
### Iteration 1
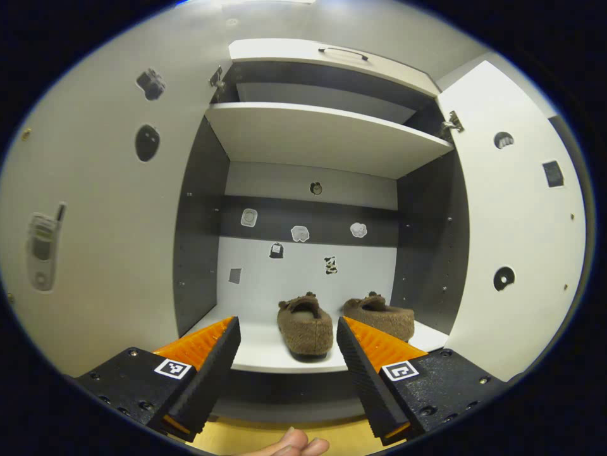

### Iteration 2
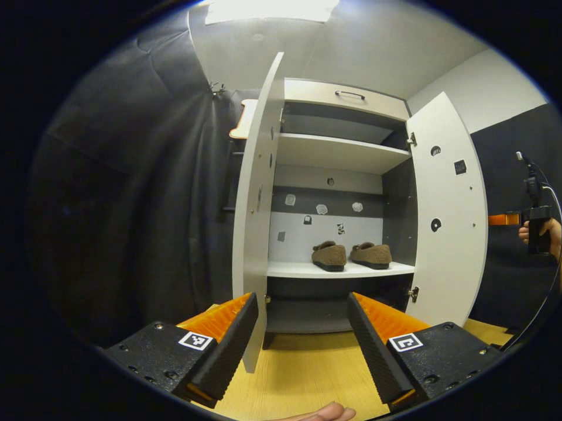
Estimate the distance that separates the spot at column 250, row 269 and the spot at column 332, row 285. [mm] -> ~573 mm.
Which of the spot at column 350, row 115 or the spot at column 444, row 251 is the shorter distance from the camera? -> The spot at column 444, row 251.
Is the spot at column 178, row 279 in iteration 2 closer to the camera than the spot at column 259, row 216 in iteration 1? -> No.
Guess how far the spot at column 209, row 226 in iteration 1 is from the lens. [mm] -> ~392 mm.
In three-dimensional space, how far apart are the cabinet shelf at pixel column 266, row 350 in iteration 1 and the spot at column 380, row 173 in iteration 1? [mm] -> ~531 mm.
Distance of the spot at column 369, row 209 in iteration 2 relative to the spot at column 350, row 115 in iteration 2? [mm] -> ~441 mm.
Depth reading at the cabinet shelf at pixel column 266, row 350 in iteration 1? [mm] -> ~259 mm.
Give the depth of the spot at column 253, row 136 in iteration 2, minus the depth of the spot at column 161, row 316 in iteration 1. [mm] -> 77 mm.
